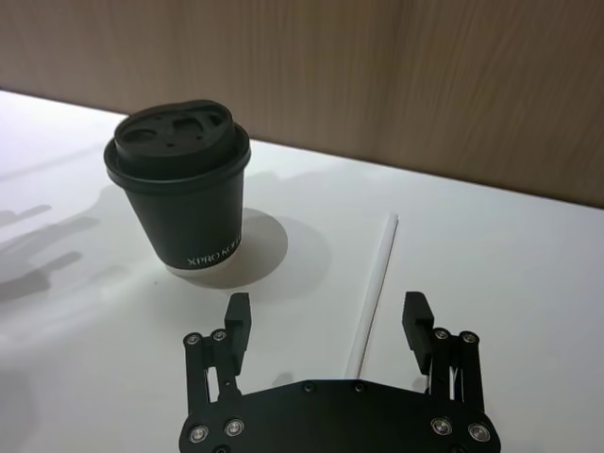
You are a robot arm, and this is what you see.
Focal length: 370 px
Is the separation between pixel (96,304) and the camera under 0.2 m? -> No.
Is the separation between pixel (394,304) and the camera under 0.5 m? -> Yes.
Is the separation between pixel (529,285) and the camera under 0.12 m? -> No.
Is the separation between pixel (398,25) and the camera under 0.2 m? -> No.
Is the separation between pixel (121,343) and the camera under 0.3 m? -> Yes.
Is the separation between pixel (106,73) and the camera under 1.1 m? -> Yes.
